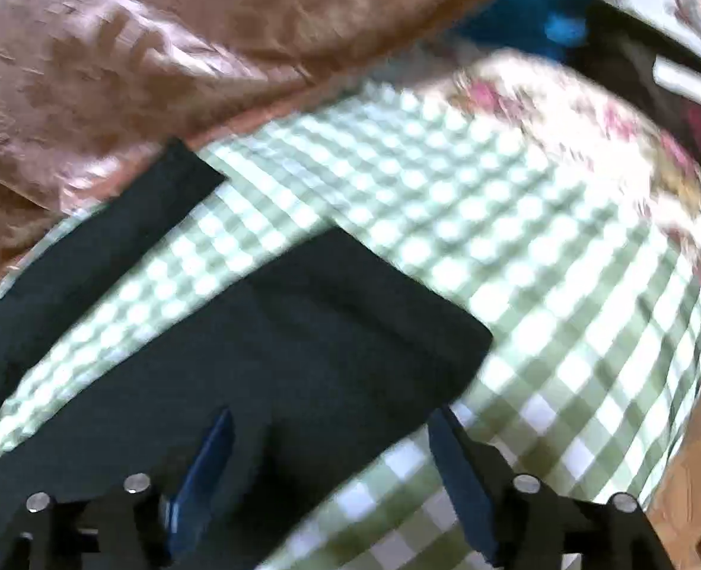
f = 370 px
I need to know which is nearer the camera, point <350, 109> or point <507, 277>.
Answer: point <507, 277>
I need to know which is nearer the camera, point <50, 268> or point <582, 267>.
Answer: point <582, 267>
I need to know which is nearer the camera, point <520, 376> or point <526, 251>.
Answer: point <520, 376>
distance point <416, 157> and point <507, 277>
Answer: 11.5 centimetres
Estimate the distance between the camera and point <416, 157>.
Answer: 23.9 centimetres
Distance of point <582, 267> relative to point <526, 251>?
Answer: 3.2 centimetres
